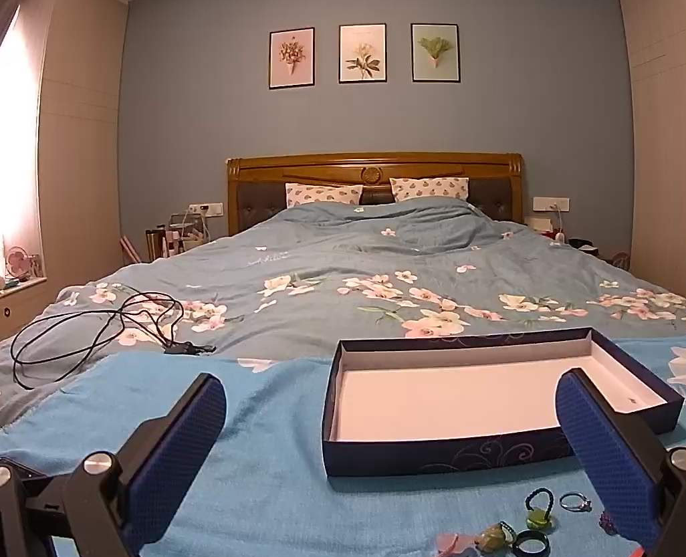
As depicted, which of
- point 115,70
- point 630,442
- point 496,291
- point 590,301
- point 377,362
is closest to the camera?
point 630,442

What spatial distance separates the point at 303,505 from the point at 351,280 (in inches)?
28.64

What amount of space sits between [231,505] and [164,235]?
2489 mm

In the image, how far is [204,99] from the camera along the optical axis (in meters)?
2.463

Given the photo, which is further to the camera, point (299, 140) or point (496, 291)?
point (299, 140)

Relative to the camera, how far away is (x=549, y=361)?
419 millimetres

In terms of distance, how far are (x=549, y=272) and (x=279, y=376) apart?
3.445 feet

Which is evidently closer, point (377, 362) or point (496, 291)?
point (377, 362)

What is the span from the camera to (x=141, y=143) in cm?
258.6

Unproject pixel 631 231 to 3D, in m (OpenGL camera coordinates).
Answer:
(1.965, 0.305, -2.310)

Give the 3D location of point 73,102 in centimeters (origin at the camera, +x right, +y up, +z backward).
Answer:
(-177.4, 108.1, -205.7)

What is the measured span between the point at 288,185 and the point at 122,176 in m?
1.364

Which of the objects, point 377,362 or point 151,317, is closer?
point 377,362

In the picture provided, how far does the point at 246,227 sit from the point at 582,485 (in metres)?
2.427

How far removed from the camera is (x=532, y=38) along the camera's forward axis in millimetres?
2107

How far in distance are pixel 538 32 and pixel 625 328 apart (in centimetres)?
230.2

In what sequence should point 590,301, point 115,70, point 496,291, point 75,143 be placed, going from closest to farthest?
point 590,301
point 496,291
point 75,143
point 115,70

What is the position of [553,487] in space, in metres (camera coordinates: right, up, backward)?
(0.141, -0.149, -0.232)

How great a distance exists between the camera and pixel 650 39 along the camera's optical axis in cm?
171.6

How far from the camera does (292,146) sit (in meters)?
2.469

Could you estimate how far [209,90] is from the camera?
8.025 ft

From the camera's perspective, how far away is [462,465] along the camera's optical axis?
0.265 meters

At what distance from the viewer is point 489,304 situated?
94.5 cm
